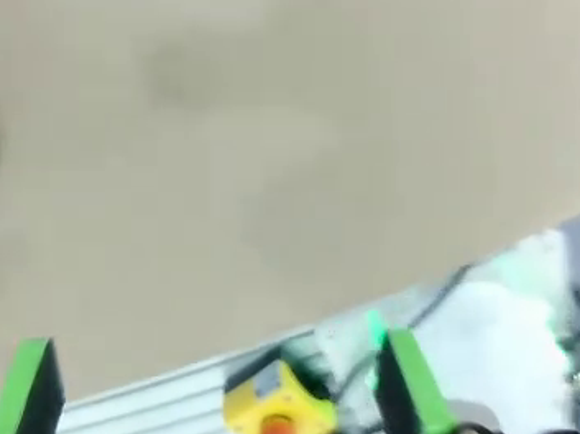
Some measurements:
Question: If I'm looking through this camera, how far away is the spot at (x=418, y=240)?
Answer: 344 millimeters

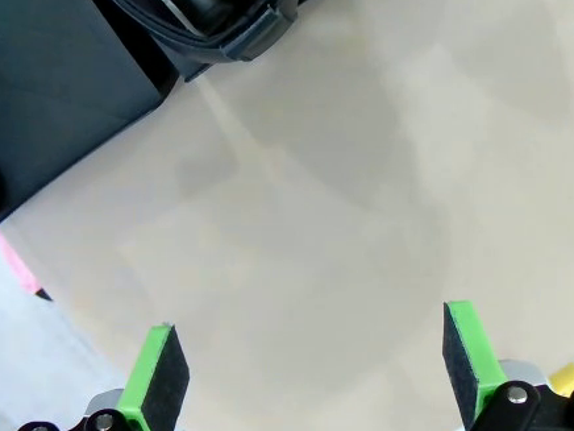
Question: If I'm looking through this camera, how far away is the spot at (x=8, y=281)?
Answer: 1517 millimeters

